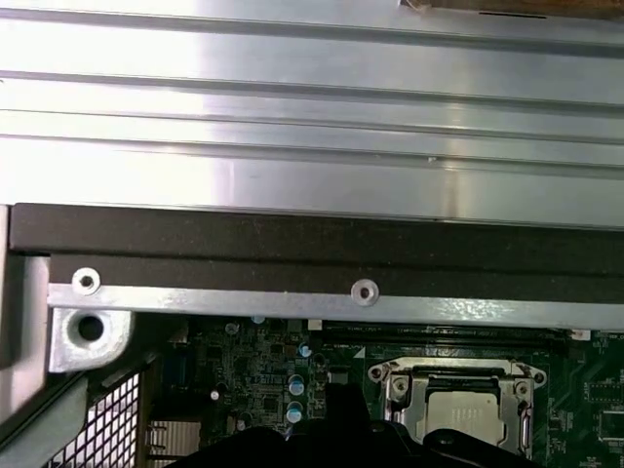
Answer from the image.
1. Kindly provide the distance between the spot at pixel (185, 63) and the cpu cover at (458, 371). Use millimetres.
About 248 mm.
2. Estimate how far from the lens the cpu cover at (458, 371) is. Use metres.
Roughly 0.215 m.
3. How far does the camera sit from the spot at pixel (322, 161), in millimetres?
Around 249 mm.
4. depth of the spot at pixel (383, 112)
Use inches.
Approximately 9.8 in.
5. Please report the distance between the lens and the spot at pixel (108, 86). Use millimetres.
Roughly 242 mm from the viewpoint.
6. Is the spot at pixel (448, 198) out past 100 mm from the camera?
Yes
